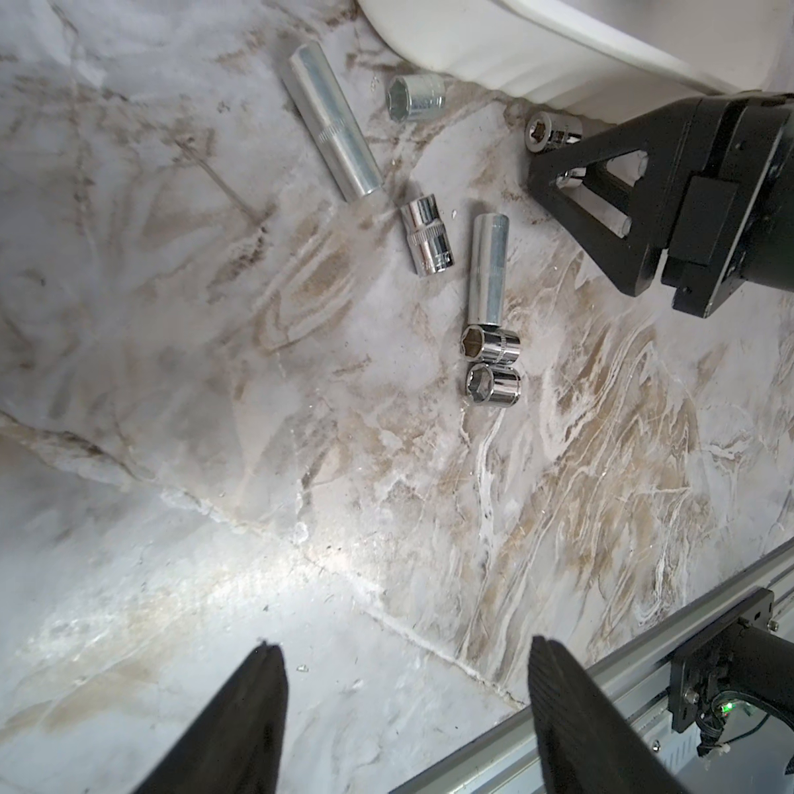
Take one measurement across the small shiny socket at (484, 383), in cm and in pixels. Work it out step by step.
Real size ≈ 2.6 cm
Edge pixels: (465, 382), (520, 385)
Size in pixels = √((520 − 465)² + (385 − 382)²) = 55 px
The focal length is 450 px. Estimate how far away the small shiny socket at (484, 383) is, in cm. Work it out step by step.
Distance from the camera = focal length × real size ÷ size in pixels = 450 × 2.6 ÷ 55 = 21.3 cm
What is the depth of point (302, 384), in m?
0.176
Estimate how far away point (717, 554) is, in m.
0.407
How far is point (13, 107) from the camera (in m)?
0.123
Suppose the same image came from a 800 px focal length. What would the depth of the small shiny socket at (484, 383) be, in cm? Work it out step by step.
Distance from the camera = focal length × real size ÷ size in pixels = 800 × 2.6 ÷ 55 = 37.8 cm
